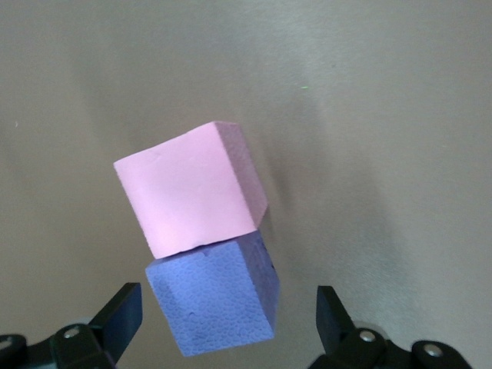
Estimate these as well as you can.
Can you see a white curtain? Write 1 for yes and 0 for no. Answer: 0
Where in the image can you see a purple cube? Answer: (216, 297)
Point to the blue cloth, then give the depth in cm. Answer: This photo doesn't show any blue cloth.
